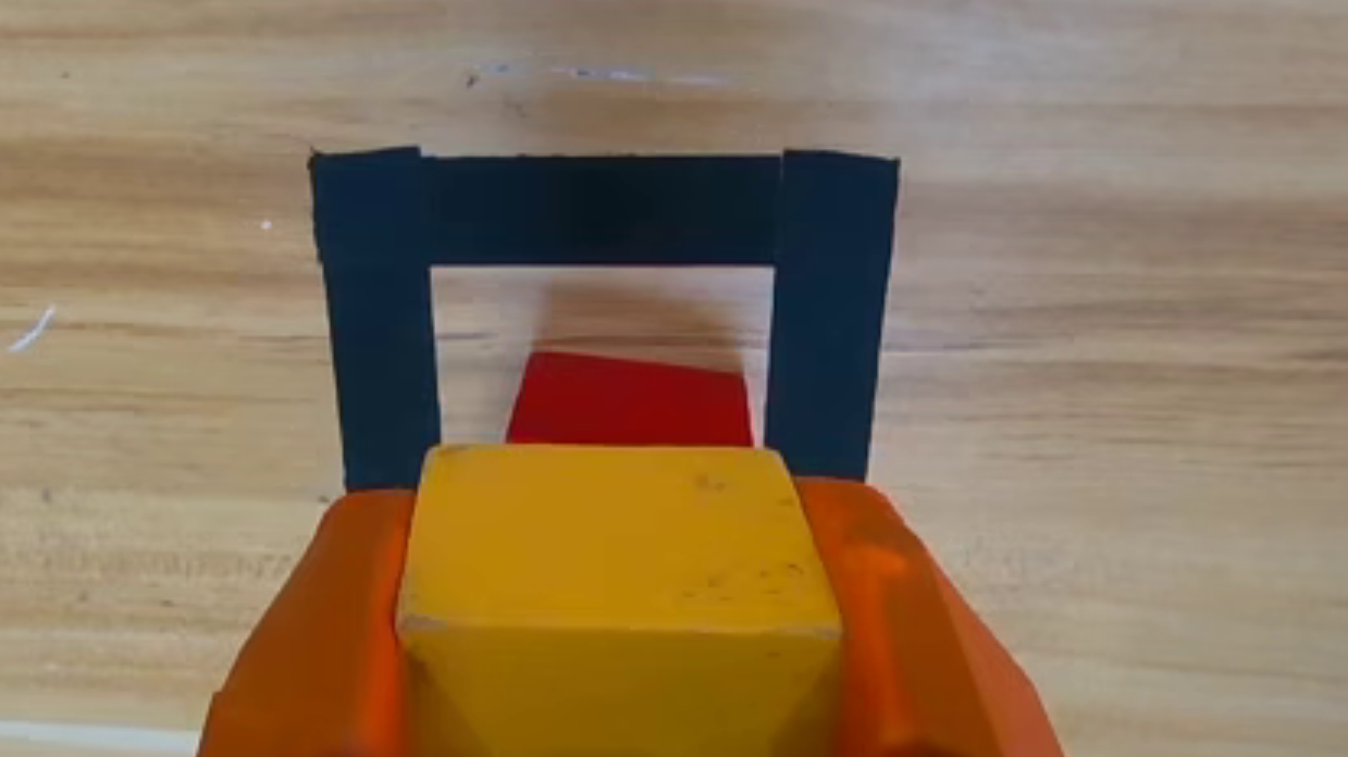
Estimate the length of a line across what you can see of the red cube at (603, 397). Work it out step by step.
Actual size ~ 4.1 cm
Edge pixels: (522, 394), (750, 404)
Size in the image = sqrt((750 - 522)**2 + (404 - 394)**2) = 228 px
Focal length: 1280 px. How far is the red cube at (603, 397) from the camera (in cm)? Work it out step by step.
Distance = focal length * actual size / size in the image = 1280 * 4.1 / 228 = 23.0 cm
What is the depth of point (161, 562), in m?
0.27
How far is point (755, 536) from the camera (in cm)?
12.6
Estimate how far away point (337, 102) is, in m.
0.22
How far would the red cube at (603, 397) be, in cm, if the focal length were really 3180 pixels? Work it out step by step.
Distance = focal length * actual size / size in the image = 3180 * 4.1 / 228 = 57.2 cm
